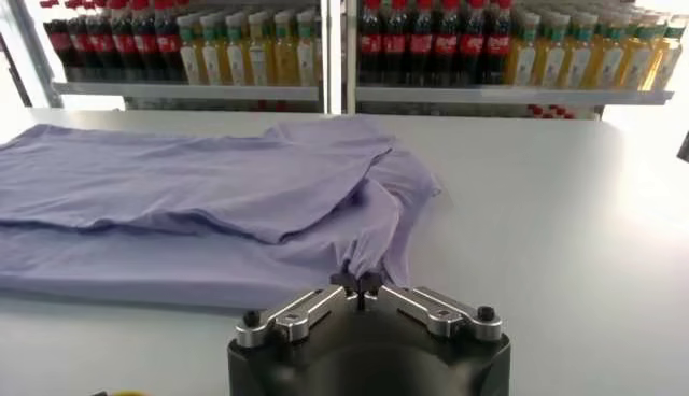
the depth at the shirt seen at column 216, row 203, in centimetres? Answer: 31.8
